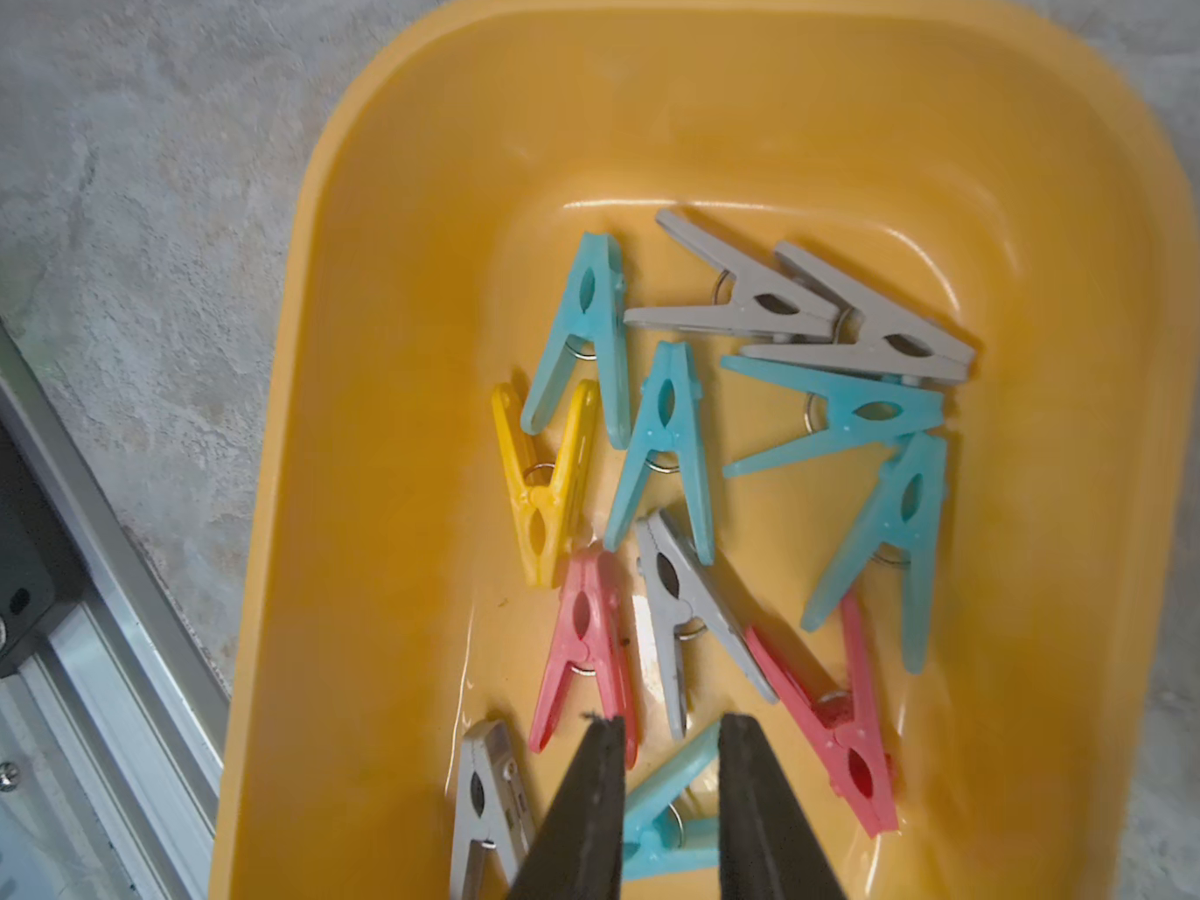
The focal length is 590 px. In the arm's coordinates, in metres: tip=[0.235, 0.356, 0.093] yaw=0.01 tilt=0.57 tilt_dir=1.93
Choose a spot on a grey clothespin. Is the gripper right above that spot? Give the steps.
Grey clothespin: pixel (681, 596)
Going straight down, the gripper lands at: (723, 629)
Gap right in the image ≈ -0.011 m
Gap up in the image ≈ 0.007 m
Image right, in the arm's axes = (cos(yaw), sin(yaw)) = (cos(0.01), sin(0.01)) = (1.000, 0.010)
Image up, in the arm's axes = (-sin(yaw), cos(yaw)) = (-0.010, 1.000)
Move = gap right × image right + gap up × image up = -0.011 × (1.000, 0.010) + 0.007 × (-0.010, 1.000) = (-0.011, 0.007) m
New position = tip + move = (0.235, 0.356) + (-0.011, 0.007) = (0.224, 0.363) m
Length of the move = √((-0.011)² + 0.007²) = 0.013 m
Lined up (within 0.02 m)? 0.013 < 0.02, so yes
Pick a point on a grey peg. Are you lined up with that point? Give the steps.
Grey peg: pixel (495, 818)
Going straight down, the gripper lands at: (723, 629)
Gap right in the image ≈ -0.065 m
Gap up in the image ≈ -0.053 m
Image right, in the arm's axes = (cos(yaw), sin(yaw)) = (cos(0.01), sin(0.01)) = (1.000, 0.010)
Image up, in the arm's axes = (-sin(yaw), cos(yaw)) = (-0.010, 1.000)
Move = gap right × image right + gap up × image up = -0.065 × (1.000, 0.010) + (-0.053) × (-0.010, 1.000) = (-0.064, -0.054) m
New position = tip + move = (0.235, 0.356) + (-0.064, -0.054) = (0.171, 0.302) m
Length of the move = √((-0.064)² + (-0.054)²) = 0.084 m
Lined up (within 0.02 m)? 0.084 ≥ 0.02, so no
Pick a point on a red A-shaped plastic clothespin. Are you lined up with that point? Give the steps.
Red A-shaped plastic clothespin: pixel (839, 719)
Going straight down, the gripper lands at: (723, 629)
Gap right in the image ≈ 0.030 m
Gap up in the image ≈ -0.020 m
Image right, in the arm's axes = (cos(yaw), sin(yaw)) = (cos(0.01), sin(0.01)) = (1.000, 0.010)
Image up, in the arm's axes = (-sin(yaw), cos(yaw)) = (-0.010, 1.000)
Move = gap right × image right + gap up × image up = 0.030 × (1.000, 0.010) + (-0.020) × (-0.010, 1.000) = (0.030, -0.020) m
New position = tip + move = (0.235, 0.356) + (0.030, -0.020) = (0.265, 0.336) m
Length of the move = √(0.030² + (-0.020)²) = 0.036 m
Lined up (within 0.02 m)? 0.036 ≥ 0.02, so no
